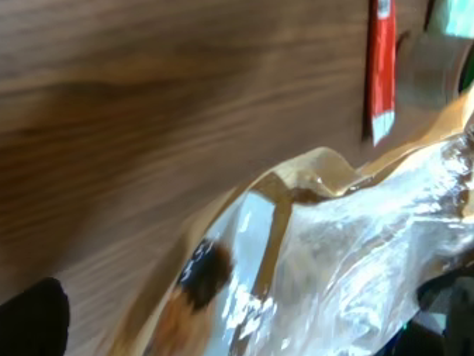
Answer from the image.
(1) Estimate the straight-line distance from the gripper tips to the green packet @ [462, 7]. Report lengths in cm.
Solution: 43.7 cm
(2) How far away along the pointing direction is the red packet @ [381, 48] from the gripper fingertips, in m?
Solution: 0.275 m
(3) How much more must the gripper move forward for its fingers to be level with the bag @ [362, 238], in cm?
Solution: 3.3 cm
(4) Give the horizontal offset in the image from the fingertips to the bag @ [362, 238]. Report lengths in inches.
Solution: 1.3 in to the right
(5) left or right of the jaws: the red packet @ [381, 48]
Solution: right
